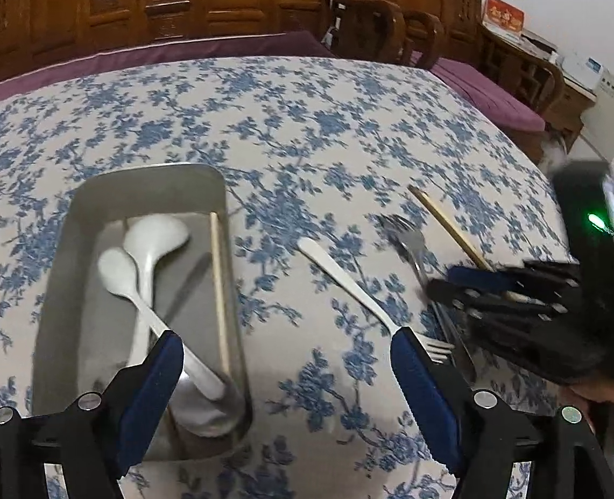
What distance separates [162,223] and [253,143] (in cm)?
17.0

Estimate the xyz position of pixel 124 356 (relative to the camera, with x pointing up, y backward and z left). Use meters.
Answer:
(-0.073, -0.191, 0.123)

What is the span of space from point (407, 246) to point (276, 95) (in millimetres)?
313

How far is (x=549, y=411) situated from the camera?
0.203 meters

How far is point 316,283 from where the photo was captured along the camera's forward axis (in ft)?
0.840

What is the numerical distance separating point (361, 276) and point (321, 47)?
102.5 cm

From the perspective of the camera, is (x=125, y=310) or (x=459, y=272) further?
(x=459, y=272)

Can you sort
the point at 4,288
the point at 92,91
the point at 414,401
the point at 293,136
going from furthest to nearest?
the point at 92,91, the point at 293,136, the point at 4,288, the point at 414,401

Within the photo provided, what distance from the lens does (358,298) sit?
0.251 meters

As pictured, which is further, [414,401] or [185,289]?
[185,289]

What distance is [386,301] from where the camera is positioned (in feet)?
0.835

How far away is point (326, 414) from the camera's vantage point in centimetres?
19.3

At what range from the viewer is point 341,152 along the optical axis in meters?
0.379

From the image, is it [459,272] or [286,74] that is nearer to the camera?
[459,272]

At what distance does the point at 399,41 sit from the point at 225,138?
586mm

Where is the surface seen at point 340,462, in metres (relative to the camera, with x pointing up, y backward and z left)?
(-0.131, -0.173, -0.023)

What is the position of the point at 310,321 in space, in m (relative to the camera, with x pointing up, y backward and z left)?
(-0.052, -0.235, -0.003)

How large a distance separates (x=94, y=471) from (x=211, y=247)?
221 mm

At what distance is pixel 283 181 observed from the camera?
32.7cm

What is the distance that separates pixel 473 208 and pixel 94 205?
39.1 centimetres

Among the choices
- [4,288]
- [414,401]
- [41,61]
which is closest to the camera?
[414,401]

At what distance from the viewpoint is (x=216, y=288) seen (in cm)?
23.6

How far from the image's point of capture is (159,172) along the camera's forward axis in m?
0.239
